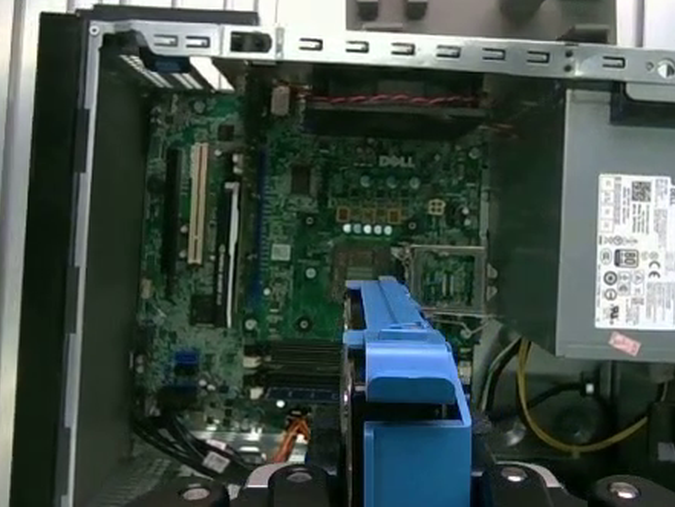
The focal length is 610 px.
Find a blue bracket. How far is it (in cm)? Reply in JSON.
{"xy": [415, 458], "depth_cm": 12.0}
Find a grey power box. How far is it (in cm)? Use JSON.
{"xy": [606, 239], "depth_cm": 30.6}
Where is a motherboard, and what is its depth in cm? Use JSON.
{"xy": [270, 213], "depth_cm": 44.1}
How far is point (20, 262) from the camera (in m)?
0.455
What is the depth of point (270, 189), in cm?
44.2
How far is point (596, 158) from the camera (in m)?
0.307
